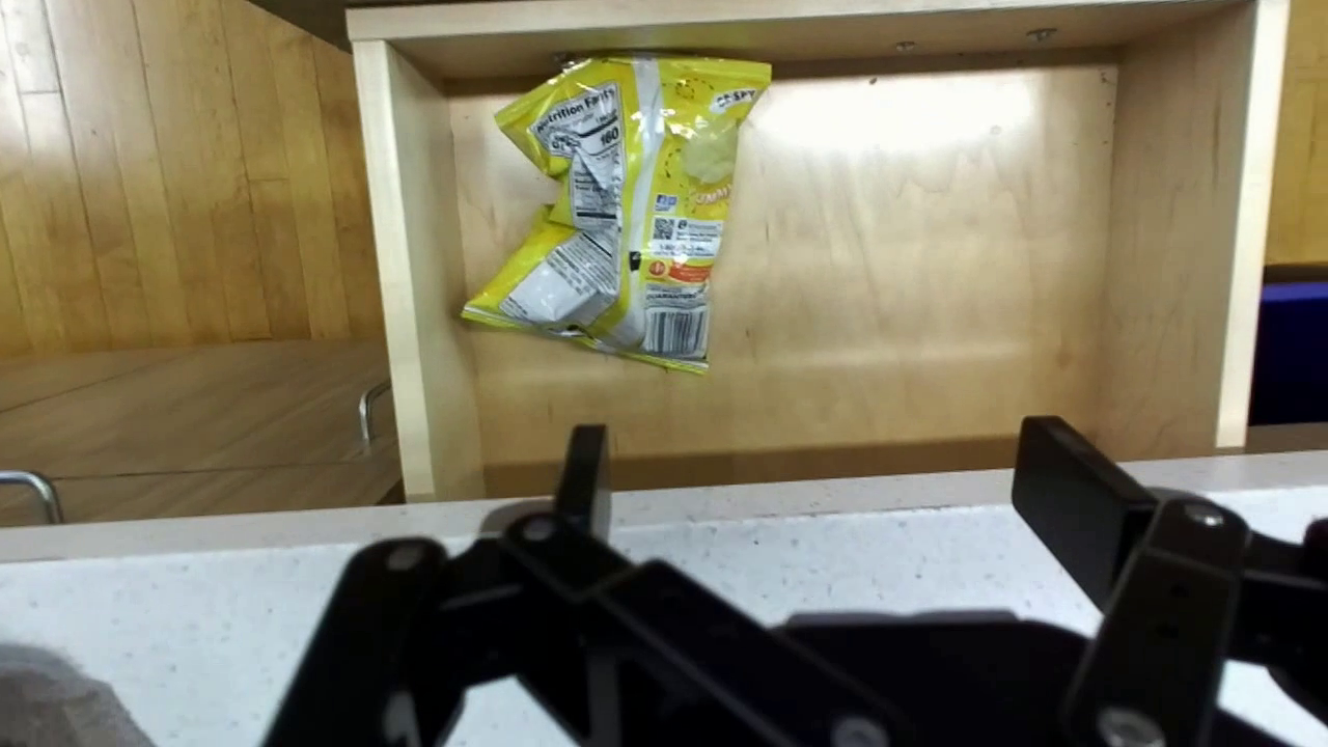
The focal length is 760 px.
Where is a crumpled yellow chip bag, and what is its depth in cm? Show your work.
Position in the image: (644, 218)
Endpoints: (579, 345), (642, 56)
Size in pixels = sqrt((642 - 579)**2 + (345 - 56)**2) = 296 px
Physical size ~ 13.8 cm
Depth = focal length * physical size / size in pixels = 760 * 13.8 / 296 = 35.4 cm
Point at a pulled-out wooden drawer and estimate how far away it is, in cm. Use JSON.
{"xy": [913, 280], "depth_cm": 39.9}
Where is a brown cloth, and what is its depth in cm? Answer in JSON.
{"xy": [63, 712], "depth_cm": 26.6}
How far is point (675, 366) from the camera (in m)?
0.399
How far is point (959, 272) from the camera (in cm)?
39.8
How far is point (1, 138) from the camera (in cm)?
105.5
